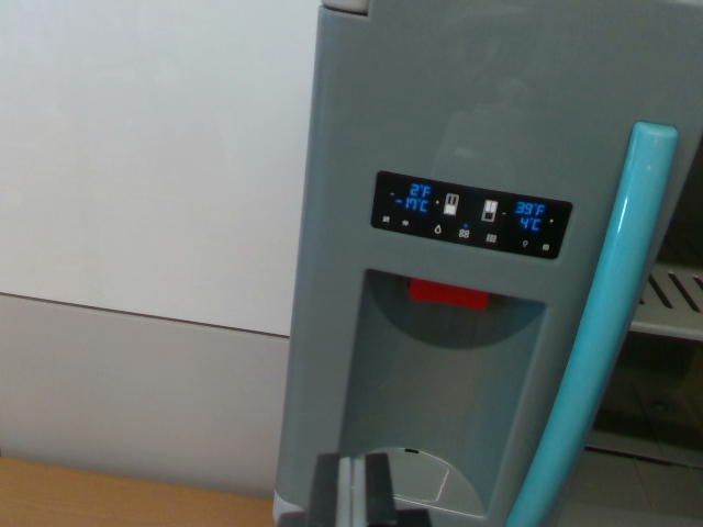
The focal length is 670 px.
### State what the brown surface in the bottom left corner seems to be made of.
Wood or wood-look laminate.

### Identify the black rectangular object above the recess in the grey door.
It is a digital display panel showing temperatures in blue digits.

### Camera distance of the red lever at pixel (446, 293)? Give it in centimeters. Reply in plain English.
I'd say 32.4 cm.

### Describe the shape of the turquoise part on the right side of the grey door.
It is a long, slim bar with a gentle curve.

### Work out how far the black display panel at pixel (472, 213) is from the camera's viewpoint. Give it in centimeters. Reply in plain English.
Roughly 28.9 cm.

